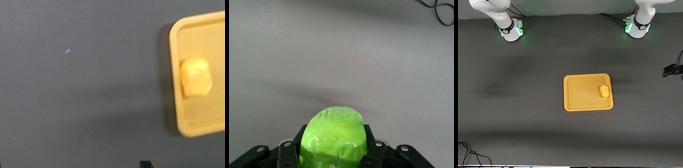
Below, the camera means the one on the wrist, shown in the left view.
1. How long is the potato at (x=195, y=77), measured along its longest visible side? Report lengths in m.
0.084
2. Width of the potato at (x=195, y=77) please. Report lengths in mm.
60
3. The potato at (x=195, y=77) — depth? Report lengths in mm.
481
